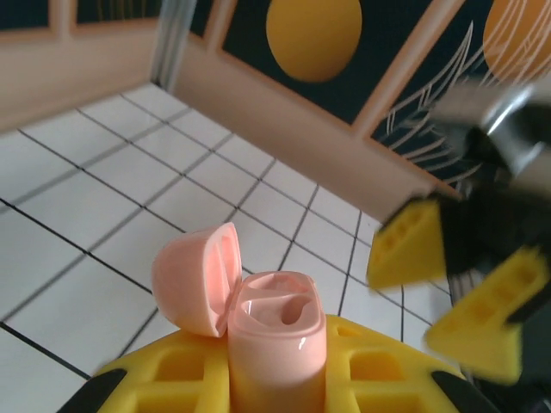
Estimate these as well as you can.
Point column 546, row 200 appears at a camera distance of 17.4 centimeters.
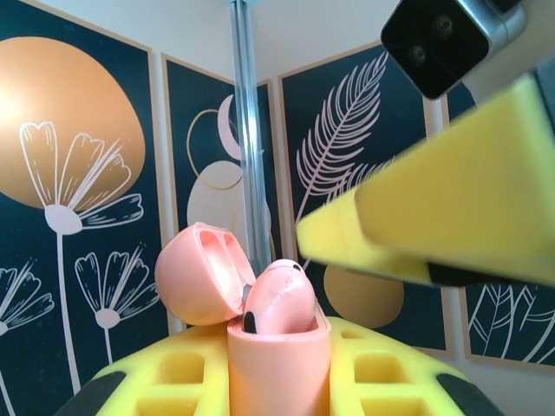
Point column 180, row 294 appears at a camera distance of 7.4 centimeters.
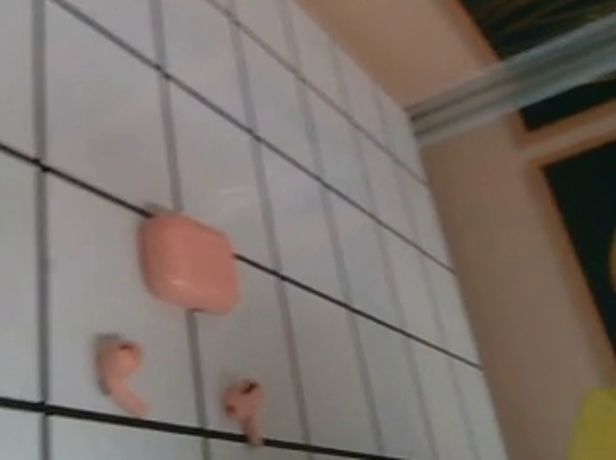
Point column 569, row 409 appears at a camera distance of 84.1 centimeters.
